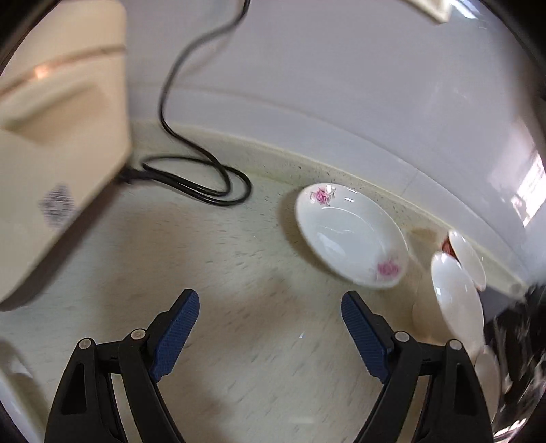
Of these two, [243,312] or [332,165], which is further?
[332,165]

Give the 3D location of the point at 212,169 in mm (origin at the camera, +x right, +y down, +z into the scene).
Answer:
(-64, -71, 225)

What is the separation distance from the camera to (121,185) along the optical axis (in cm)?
18.6

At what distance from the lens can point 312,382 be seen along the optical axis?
11.8 cm

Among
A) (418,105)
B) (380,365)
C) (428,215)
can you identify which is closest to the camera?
(380,365)

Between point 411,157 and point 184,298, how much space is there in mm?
249

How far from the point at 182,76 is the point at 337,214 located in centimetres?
22.9

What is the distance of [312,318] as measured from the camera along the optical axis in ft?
0.503

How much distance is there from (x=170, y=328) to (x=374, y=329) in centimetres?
8.5

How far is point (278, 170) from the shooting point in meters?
0.222

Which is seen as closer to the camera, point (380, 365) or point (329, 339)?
point (380, 365)

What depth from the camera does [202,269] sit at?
157 mm

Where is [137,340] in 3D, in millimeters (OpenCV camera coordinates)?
(-51, 42, 62)

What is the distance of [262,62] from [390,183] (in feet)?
0.626

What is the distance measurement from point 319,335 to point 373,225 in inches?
6.38

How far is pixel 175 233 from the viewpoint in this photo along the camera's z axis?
170 millimetres

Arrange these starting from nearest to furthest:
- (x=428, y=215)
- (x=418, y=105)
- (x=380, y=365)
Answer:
(x=380, y=365), (x=418, y=105), (x=428, y=215)

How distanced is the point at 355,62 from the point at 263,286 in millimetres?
214

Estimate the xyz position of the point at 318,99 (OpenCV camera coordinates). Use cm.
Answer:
(4.7, -12.4, 16.3)

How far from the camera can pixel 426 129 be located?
15.6cm

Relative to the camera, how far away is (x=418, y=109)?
14.3 cm

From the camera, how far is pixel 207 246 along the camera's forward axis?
6.74 inches
